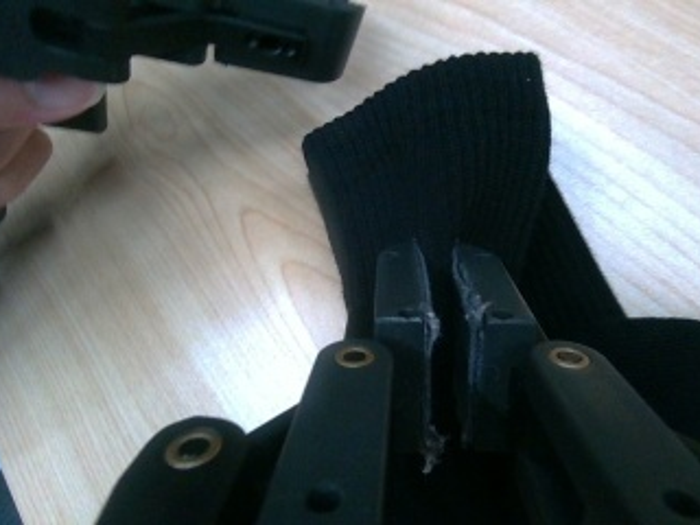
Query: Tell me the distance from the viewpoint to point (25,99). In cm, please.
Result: Point (25,99) sits about 12.0 cm away.
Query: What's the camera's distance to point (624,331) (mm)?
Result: Close to 108 mm.
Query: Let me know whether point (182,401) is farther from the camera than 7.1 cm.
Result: yes
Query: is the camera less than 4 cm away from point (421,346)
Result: no
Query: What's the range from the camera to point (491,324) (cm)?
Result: The depth is 7.5 cm.
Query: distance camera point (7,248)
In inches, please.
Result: Point (7,248) sits about 8.4 in away.
